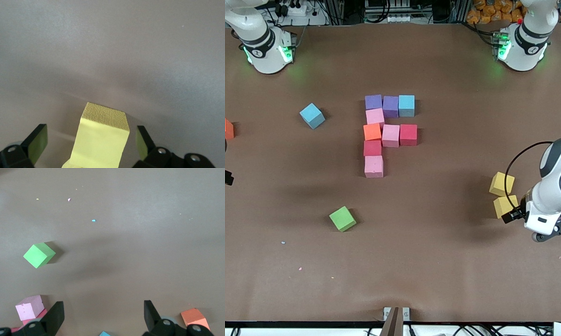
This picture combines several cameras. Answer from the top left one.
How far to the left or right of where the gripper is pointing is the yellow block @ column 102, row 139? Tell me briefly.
Estimate: 0.011m to the right.
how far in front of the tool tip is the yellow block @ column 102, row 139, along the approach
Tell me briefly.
Roughly 0.012m ahead of the tips.
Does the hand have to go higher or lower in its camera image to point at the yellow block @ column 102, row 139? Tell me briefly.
In the picture, down.
